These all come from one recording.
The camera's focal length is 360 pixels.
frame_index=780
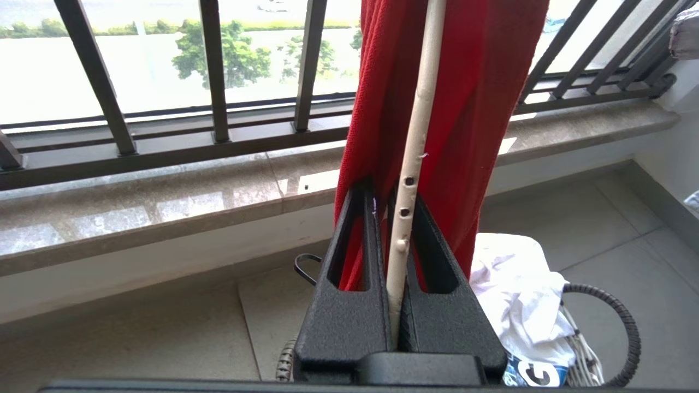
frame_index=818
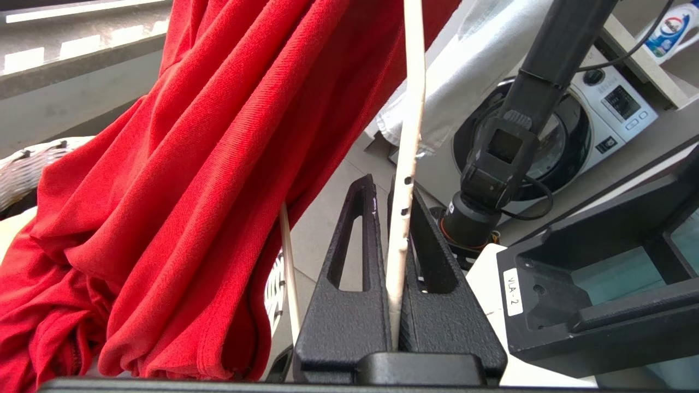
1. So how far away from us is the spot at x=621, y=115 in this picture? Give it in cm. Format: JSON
{"answer_cm": 118.4}
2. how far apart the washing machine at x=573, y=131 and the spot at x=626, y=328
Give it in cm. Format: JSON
{"answer_cm": 127.3}
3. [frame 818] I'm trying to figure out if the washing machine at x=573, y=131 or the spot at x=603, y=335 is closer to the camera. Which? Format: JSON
{"answer": "spot at x=603, y=335"}
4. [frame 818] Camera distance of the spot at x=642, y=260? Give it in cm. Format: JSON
{"answer_cm": 24.4}
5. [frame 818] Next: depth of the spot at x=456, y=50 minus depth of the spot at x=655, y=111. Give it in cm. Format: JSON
{"answer_cm": -52.1}
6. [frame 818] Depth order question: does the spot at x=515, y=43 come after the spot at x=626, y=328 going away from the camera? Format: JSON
{"answer": true}
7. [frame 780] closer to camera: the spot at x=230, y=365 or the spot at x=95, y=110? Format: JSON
{"answer": "spot at x=95, y=110"}
